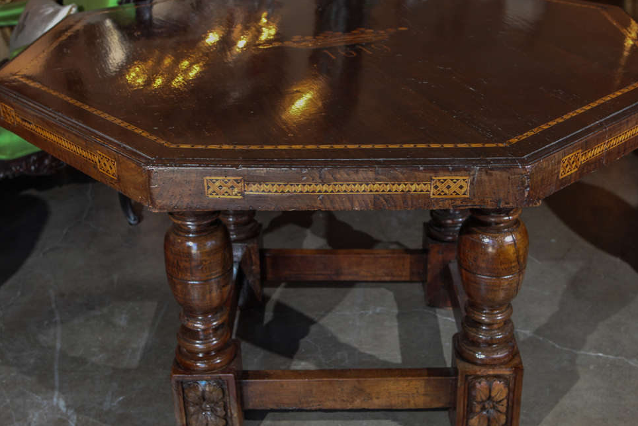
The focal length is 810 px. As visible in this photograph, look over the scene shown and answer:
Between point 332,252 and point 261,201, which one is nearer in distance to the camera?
point 261,201

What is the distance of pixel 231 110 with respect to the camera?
1.62 meters

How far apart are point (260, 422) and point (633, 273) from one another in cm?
138

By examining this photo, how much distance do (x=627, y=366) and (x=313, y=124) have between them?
124 cm

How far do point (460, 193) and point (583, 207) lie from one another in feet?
6.35

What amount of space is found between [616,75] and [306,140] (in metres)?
0.75

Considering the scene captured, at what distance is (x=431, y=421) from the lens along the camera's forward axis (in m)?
2.03

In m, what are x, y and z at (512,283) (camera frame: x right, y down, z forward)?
(0.42, 0.15, 1.75)

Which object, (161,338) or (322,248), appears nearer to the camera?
(161,338)

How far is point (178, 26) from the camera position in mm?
2241

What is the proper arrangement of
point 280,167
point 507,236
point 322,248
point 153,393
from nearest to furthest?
1. point 280,167
2. point 507,236
3. point 153,393
4. point 322,248

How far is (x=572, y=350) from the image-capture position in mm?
2292

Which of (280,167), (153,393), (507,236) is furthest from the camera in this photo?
(153,393)

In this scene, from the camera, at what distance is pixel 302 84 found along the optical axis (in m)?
1.76

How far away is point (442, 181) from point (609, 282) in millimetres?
1458

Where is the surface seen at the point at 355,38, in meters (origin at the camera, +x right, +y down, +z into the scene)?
(0.09, -0.46, 2.12)

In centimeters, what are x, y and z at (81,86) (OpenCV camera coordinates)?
(-52, -27, 177)

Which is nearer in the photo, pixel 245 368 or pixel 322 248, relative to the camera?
pixel 245 368

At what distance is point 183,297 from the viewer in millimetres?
1795

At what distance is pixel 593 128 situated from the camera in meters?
1.51

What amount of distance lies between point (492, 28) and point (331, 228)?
111cm

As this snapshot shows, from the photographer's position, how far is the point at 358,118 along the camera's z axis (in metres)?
1.57

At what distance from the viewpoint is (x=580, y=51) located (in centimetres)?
194
